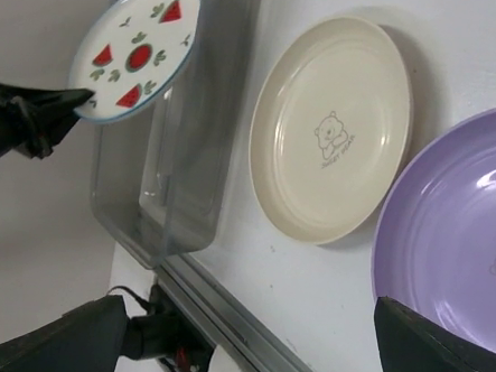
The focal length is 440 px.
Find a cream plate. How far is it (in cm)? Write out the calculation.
Pixel: (334, 111)
Opposite edges: (303, 240), (359, 14)
Apparent size = √((359 − 303)² + (240 − 14)²) = 233 px
Actual size ≈ 19.8 cm
Distance = focal length × actual size ÷ apparent size = 440 × 19.8 ÷ 233 = 37.4 cm
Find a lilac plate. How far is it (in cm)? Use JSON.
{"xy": [495, 234], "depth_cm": 28.6}
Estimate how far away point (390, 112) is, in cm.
35.3
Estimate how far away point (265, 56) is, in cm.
48.8
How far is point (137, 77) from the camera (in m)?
0.51
